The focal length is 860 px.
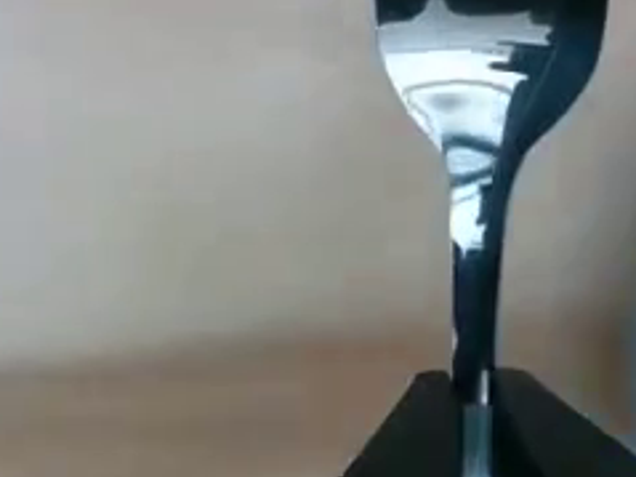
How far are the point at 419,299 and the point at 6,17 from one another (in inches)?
3.77

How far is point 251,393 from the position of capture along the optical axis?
176 millimetres

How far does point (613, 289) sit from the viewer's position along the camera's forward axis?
17.3 centimetres

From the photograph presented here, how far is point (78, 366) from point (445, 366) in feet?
0.242

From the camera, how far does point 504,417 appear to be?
0.089 meters

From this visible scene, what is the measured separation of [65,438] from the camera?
0.178 metres

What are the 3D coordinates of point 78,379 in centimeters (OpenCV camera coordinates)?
(-4.8, 2.8, 17.7)

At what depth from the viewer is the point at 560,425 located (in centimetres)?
8.6

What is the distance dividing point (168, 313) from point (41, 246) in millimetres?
28

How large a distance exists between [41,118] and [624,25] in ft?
0.377

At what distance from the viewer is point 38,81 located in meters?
0.170

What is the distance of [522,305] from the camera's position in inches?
6.82

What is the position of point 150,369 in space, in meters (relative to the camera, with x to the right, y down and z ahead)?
(-0.033, 0.026, 0.176)

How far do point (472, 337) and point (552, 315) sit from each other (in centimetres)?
7.8

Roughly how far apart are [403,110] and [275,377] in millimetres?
59

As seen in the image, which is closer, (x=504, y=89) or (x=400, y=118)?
(x=504, y=89)

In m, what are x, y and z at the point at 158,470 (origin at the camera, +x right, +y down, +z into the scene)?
(-0.032, 0.047, 0.179)

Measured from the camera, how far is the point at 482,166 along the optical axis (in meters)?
0.098

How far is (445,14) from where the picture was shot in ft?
0.318

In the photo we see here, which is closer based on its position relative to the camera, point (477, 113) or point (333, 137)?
point (477, 113)

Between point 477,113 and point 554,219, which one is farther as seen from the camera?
point 554,219
